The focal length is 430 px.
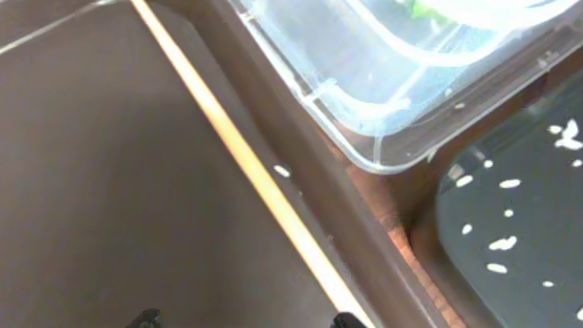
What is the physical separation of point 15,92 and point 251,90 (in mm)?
97

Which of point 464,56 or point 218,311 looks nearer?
point 218,311

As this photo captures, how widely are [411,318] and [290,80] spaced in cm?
9.7

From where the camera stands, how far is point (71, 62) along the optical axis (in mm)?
173

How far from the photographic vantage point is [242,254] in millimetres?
156

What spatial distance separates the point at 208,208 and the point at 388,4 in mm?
108

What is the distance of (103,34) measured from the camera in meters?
0.178

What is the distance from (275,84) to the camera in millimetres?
172

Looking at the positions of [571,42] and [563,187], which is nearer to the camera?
[563,187]

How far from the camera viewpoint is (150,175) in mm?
162

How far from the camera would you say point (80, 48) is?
0.574 feet

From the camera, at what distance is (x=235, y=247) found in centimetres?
15.7

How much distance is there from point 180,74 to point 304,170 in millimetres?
64

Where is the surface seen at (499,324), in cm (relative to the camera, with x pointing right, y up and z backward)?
(7.2, -5.6, -15.6)

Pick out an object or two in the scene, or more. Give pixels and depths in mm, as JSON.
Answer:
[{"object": "chopstick", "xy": [244, 162], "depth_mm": 164}]

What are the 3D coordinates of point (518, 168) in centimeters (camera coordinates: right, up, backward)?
(8.6, -0.2, -17.5)

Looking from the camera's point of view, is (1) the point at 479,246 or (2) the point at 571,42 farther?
(2) the point at 571,42

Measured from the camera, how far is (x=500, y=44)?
0.186m
